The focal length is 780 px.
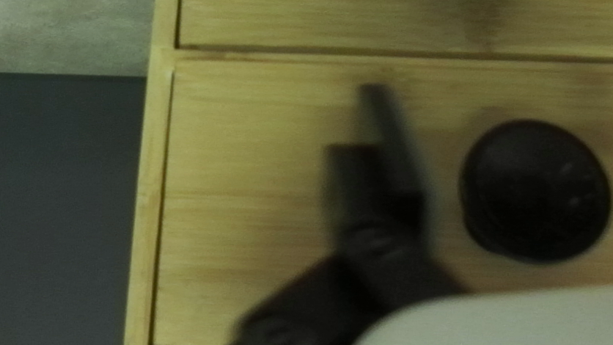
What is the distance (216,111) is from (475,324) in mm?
120

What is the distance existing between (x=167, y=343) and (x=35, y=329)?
0.270 m

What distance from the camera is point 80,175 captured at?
0.430m

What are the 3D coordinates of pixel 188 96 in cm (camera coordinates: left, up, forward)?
(2.9, 1.9, 19.2)

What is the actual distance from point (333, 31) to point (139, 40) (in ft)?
0.646

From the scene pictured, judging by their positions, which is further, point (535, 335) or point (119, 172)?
point (119, 172)

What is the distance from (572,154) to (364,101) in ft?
0.168

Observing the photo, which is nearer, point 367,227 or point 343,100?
point 367,227

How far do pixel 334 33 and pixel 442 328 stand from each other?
0.424 ft

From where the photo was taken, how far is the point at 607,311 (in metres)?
0.083

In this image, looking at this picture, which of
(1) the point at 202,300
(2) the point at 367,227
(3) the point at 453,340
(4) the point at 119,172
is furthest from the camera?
(4) the point at 119,172

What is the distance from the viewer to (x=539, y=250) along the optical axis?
16.9 cm

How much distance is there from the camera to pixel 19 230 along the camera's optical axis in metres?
0.423

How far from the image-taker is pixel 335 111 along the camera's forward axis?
19.4 centimetres

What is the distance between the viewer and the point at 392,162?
12.7cm

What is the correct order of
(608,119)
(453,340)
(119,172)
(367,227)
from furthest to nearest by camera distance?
1. (119,172)
2. (608,119)
3. (367,227)
4. (453,340)

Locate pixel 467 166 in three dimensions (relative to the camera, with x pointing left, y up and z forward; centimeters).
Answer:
(-3.4, 0.2, 17.3)

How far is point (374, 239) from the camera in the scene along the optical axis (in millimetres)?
115

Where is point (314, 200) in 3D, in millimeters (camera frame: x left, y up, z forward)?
(-2, -6, 187)

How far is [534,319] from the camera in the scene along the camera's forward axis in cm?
8.2

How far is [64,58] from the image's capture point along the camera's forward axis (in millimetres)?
394

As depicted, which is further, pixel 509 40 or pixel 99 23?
pixel 99 23
